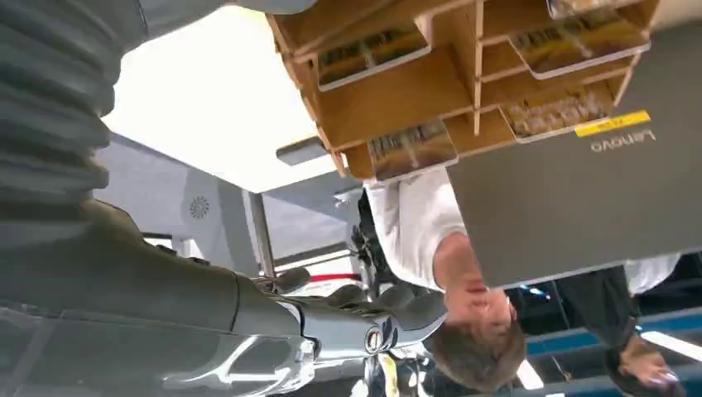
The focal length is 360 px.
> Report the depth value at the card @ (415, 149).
24.1 centimetres.
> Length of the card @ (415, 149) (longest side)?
5.4 centimetres.
